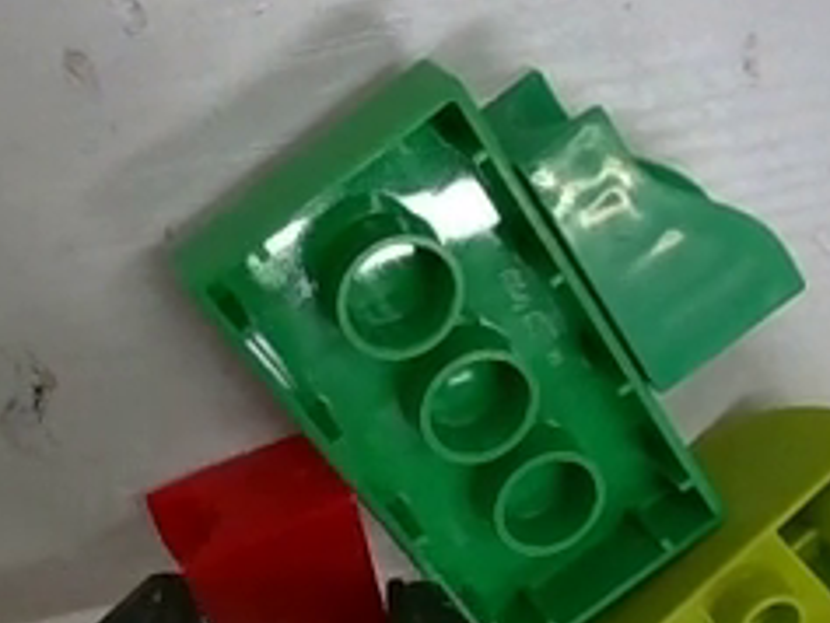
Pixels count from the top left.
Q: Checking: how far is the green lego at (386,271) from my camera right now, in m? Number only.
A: 0.134
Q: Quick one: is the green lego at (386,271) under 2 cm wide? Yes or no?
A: no
